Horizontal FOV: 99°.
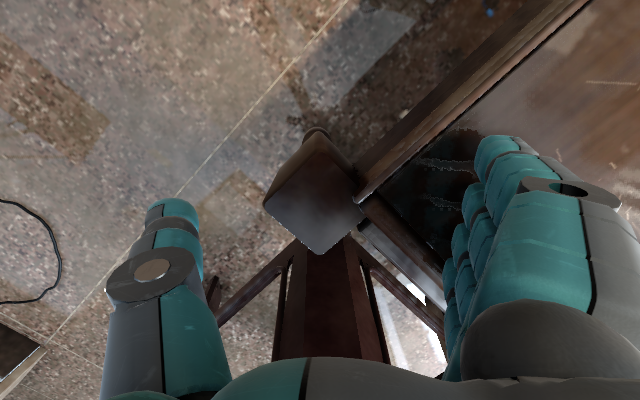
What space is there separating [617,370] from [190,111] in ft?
2.078

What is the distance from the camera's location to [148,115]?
1.823 ft

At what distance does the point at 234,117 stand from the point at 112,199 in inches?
13.53

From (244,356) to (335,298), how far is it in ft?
2.126

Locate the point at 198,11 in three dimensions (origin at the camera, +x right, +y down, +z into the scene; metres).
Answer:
(-0.221, -0.342, 0.495)

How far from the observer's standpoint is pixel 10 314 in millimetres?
724

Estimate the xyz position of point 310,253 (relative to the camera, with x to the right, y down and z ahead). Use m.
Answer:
(-0.013, 0.073, 0.370)

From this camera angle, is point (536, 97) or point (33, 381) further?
point (33, 381)

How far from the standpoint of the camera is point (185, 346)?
8.1 cm

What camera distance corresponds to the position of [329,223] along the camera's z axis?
197 mm

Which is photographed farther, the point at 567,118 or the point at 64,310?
the point at 64,310

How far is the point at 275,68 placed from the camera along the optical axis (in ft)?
1.737

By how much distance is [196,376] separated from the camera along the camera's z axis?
7.4 centimetres

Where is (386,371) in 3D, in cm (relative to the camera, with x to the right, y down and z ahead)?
(0.9, 2.3, 3.6)

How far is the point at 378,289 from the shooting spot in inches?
28.17

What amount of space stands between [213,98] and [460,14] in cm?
49.5

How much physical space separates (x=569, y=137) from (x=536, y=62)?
0.170 ft

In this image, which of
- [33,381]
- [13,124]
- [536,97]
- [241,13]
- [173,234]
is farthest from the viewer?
[33,381]

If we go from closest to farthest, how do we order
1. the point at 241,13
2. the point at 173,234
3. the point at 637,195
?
the point at 173,234
the point at 637,195
the point at 241,13

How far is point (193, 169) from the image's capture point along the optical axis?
1.956ft

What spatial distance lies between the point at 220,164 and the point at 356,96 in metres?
0.321

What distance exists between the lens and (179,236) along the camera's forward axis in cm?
13.3

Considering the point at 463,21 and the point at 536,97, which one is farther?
the point at 463,21
